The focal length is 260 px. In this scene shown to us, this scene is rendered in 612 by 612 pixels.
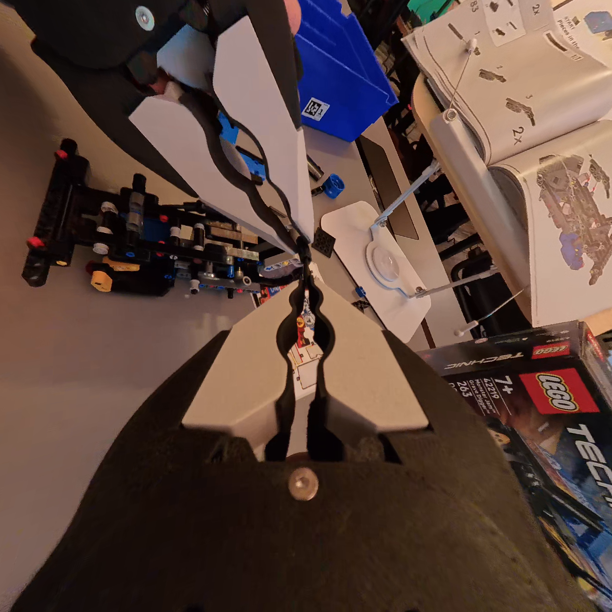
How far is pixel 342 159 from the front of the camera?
47.6 centimetres

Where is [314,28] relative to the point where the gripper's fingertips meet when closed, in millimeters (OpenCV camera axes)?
(14, -496, 321)

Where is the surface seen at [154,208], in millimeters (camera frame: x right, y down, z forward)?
(-108, -69, 183)

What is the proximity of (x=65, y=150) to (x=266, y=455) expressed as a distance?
257 mm

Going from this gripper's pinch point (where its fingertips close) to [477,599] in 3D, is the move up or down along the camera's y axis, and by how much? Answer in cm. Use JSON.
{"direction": "down", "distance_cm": 5.7}

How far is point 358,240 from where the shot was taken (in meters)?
0.403

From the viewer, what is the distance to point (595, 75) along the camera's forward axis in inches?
9.44

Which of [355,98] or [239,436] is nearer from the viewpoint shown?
[239,436]

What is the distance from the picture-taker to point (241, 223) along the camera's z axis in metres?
0.150

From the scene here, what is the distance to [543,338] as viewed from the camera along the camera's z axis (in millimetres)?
197

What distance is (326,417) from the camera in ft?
0.254

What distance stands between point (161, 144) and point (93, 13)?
0.040 meters

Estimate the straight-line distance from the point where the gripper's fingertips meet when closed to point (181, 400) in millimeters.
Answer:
99

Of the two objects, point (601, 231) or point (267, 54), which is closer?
point (267, 54)

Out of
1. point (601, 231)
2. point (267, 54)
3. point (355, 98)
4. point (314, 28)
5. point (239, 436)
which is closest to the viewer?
point (239, 436)

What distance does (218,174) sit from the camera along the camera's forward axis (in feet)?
0.420

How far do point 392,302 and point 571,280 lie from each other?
19.5cm

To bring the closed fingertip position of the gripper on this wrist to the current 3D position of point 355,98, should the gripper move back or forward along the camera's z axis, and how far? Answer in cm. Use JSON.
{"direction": "forward", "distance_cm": 26.3}

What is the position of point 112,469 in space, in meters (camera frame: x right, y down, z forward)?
(-0.041, 0.035, 0.055)

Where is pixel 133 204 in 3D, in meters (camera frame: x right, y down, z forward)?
(-0.109, -0.064, 0.163)

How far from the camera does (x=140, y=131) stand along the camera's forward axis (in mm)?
115

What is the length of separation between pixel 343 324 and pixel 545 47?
1.278 feet

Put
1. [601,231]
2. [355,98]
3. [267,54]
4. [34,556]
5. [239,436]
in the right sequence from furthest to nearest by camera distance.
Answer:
[355,98], [601,231], [34,556], [267,54], [239,436]

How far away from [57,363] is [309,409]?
195 millimetres

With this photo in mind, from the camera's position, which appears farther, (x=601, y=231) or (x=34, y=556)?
(x=601, y=231)

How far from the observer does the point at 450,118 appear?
10.35 inches

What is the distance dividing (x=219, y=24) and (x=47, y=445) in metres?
0.224
